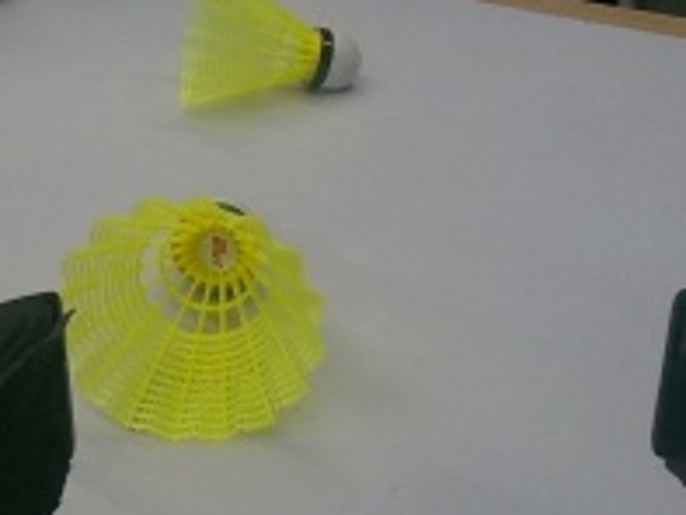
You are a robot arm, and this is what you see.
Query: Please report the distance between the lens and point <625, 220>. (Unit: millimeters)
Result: Its depth is about 277 millimeters.
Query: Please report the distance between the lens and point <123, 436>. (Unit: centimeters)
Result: Around 18.8 centimeters.
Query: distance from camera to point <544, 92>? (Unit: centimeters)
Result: Roughly 36.5 centimeters from the viewpoint.
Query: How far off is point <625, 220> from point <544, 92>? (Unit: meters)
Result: I get 0.109 meters.
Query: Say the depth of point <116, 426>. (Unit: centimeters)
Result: About 19.1 centimeters from the camera.
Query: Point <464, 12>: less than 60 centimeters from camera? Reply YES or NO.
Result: YES
